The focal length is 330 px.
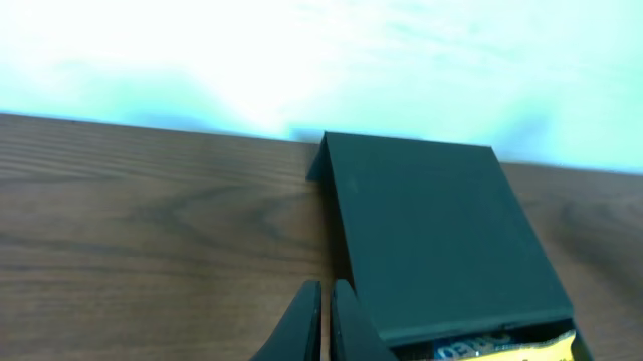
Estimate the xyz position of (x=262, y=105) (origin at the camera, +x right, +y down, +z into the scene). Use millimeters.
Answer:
(-71, -87, 377)

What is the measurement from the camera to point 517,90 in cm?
41.9

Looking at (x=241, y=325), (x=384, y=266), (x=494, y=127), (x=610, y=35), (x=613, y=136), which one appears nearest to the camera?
(x=384, y=266)

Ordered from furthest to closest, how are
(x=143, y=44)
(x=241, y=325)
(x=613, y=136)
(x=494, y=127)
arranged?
(x=613, y=136) → (x=494, y=127) → (x=143, y=44) → (x=241, y=325)

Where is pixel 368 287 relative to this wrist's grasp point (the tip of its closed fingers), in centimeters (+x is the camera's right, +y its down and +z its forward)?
(3.3, 4.3, 14.0)

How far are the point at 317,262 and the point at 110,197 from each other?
0.659 feet

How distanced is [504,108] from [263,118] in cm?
32.4

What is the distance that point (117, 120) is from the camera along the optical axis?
35.9 cm

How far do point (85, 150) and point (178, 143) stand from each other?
0.08 meters

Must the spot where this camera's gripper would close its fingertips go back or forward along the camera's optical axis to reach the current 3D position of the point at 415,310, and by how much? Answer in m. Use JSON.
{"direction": "forward", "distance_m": 0.142}

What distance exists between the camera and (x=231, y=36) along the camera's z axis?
1.015ft

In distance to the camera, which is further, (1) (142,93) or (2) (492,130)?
(2) (492,130)

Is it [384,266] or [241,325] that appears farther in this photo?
[241,325]

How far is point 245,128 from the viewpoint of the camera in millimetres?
398

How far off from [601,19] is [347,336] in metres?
0.47

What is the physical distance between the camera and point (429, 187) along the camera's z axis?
0.31 metres

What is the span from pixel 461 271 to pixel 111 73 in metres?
0.38

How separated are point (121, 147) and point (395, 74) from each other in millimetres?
301

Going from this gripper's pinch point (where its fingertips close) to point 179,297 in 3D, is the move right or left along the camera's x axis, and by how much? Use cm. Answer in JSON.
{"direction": "left", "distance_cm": 11.9}

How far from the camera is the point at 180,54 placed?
1.038ft

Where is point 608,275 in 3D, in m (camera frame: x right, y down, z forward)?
(0.386, 0.128, 0.439)

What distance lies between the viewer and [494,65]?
38.1 cm

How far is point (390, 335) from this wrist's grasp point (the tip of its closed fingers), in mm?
153

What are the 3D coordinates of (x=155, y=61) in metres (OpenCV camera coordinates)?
(-0.166, -0.118, 0.318)

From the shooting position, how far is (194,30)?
300 mm

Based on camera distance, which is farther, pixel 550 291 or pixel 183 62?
pixel 183 62

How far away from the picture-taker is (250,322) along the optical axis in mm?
274
